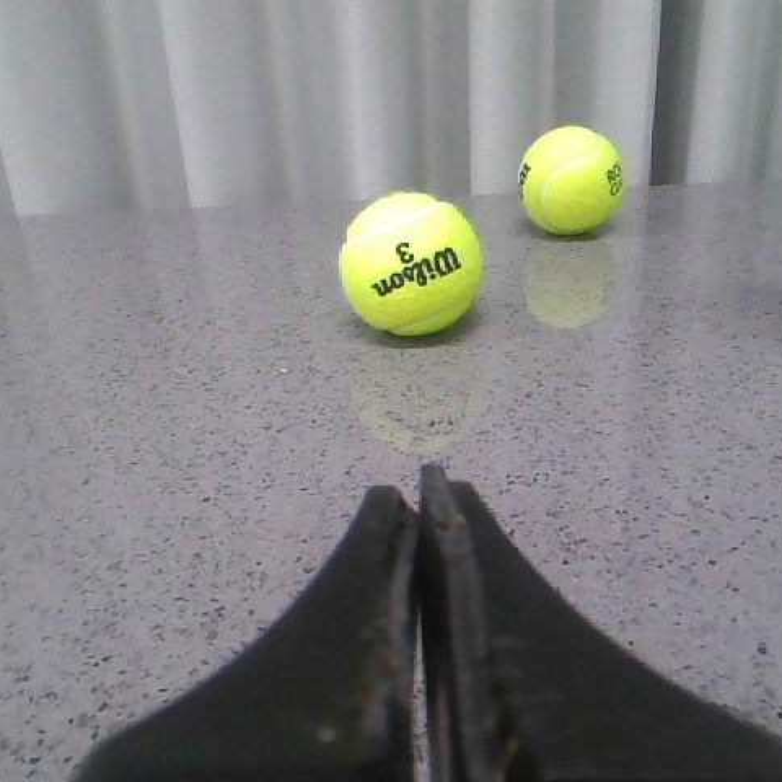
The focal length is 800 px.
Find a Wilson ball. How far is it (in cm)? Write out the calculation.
Location: (411, 253)
Opposite edges: (388, 332), (433, 197)
Span in pixels = √((433 - 388)² + (332 - 197)²) = 142 px
Actual span ≈ 6.5 cm
Distance from the camera = focal length · actual span / span in pixels = 800 · 6.5 / 142 = 36.6 cm
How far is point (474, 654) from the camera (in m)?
0.070
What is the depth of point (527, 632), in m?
0.073
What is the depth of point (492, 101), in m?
0.605
